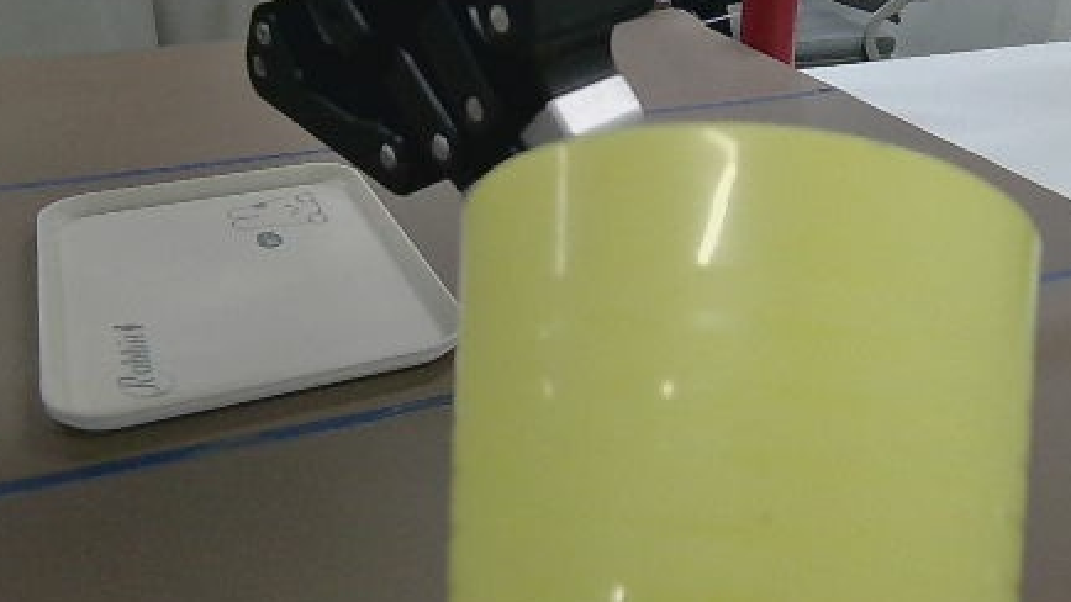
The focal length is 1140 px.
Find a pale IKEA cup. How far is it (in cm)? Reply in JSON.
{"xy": [741, 432], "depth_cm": 12.9}
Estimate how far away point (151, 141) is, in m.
0.960
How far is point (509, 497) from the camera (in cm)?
14.0
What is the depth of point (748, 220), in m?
0.133
